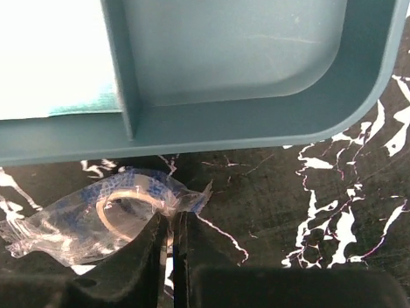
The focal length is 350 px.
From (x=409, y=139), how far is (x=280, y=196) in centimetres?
5.8

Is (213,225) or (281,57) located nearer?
(281,57)

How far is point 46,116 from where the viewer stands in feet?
0.408

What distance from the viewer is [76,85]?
4.68 inches

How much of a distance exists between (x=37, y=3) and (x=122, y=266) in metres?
0.083

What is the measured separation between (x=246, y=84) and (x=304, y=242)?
0.093m

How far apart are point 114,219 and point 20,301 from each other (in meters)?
0.130

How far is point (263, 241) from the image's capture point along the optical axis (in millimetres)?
175

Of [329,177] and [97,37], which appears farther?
[329,177]

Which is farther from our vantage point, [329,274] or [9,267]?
[9,267]

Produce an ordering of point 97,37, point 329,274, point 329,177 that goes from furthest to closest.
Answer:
point 329,177 > point 97,37 > point 329,274

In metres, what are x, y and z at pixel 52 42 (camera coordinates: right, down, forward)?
(-0.049, -0.036, 0.112)

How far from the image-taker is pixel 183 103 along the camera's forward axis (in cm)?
13.0

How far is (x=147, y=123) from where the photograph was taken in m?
0.120

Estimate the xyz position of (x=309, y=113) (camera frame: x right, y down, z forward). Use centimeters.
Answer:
(3.5, -1.3, 11.8)

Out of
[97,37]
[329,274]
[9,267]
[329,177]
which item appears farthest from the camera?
[9,267]

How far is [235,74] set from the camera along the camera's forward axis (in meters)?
0.126

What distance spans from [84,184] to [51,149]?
0.137 feet

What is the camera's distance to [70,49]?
113 millimetres

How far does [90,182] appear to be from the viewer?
15.0cm

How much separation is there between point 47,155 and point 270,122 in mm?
74

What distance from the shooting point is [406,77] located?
0.131m

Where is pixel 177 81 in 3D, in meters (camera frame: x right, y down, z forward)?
(-0.010, -0.026, 0.126)
